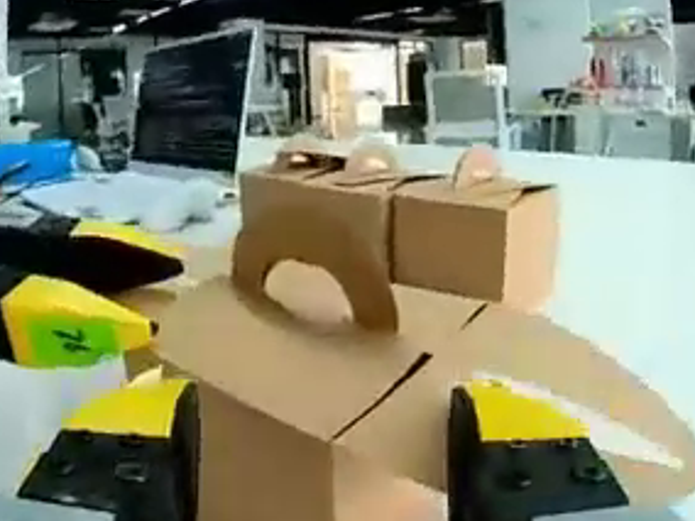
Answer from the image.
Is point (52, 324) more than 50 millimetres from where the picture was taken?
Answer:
Yes.
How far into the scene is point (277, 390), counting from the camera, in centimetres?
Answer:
13.3
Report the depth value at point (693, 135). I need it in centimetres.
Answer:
258.2
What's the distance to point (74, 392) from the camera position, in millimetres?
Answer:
266
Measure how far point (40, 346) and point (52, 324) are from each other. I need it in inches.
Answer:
0.4
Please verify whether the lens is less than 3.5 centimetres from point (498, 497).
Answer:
No.
